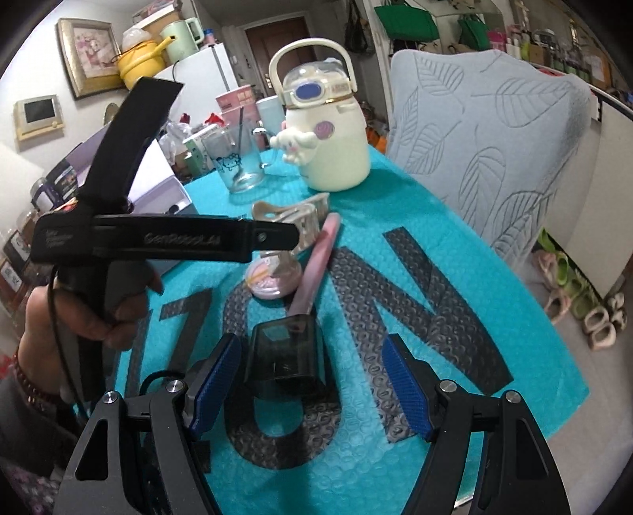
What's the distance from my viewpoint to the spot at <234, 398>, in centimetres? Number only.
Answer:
14.9
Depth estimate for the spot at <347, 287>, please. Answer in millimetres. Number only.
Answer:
194
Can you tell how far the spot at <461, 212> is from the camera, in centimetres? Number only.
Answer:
30.1
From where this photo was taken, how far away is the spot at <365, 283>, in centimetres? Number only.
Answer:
19.2
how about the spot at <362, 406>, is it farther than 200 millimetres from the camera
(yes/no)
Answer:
No
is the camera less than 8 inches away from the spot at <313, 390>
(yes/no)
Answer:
Yes
